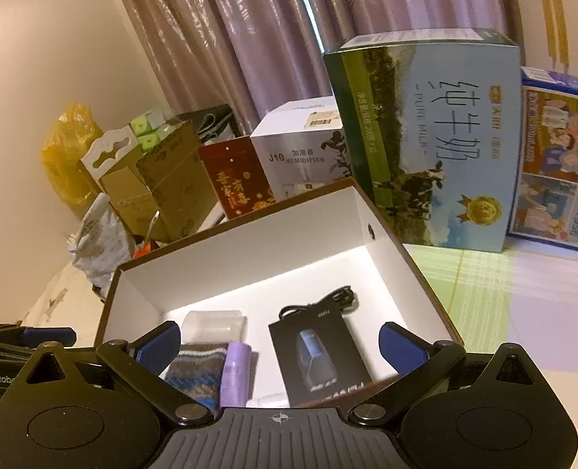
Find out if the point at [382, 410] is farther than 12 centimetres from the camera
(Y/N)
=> N
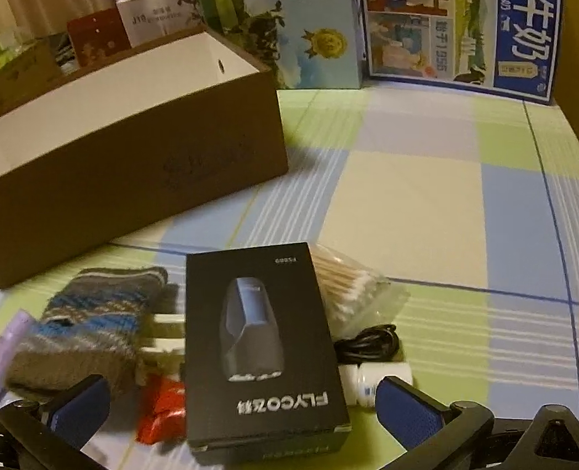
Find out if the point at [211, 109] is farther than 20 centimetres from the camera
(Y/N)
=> Y
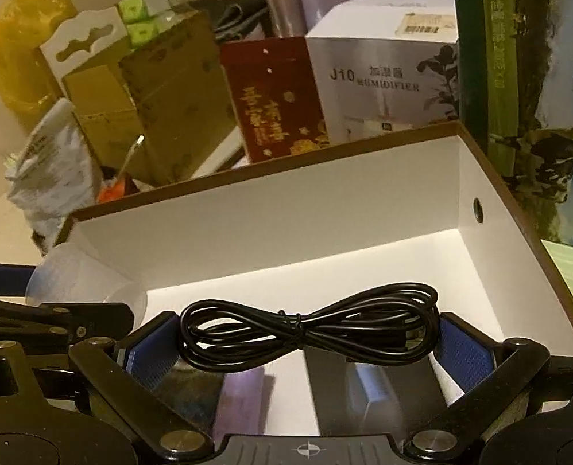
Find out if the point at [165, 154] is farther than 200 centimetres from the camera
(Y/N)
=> N
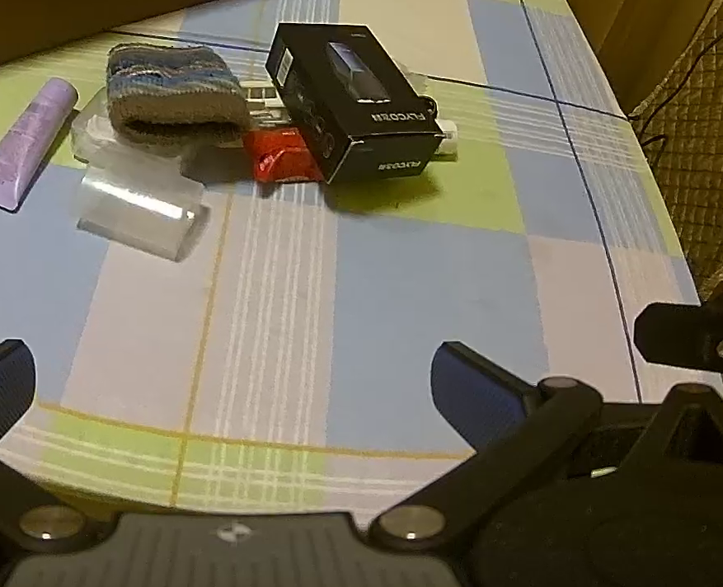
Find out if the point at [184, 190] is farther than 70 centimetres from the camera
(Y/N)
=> N
